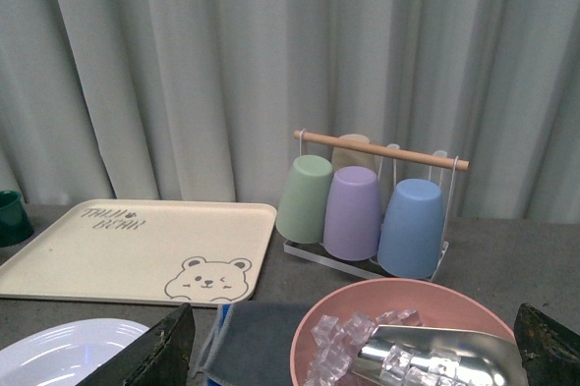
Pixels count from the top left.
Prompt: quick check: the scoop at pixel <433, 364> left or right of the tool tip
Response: Right

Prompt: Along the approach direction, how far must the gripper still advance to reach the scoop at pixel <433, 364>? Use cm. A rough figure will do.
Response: 15cm

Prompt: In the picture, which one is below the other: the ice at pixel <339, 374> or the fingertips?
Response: The ice at pixel <339, 374>

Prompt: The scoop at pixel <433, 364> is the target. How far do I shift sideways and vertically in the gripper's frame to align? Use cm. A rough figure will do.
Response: Right: 9cm; down: 19cm

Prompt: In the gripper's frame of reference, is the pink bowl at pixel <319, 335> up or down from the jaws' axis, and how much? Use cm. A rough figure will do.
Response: Down: 20cm

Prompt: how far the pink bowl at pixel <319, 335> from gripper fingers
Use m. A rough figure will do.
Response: 0.28m

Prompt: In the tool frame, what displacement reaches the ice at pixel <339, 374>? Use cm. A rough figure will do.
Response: Right: 1cm; down: 21cm; forward: 15cm

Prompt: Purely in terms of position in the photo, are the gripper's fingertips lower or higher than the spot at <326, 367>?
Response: Higher

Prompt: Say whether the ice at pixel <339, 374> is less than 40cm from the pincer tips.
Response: Yes

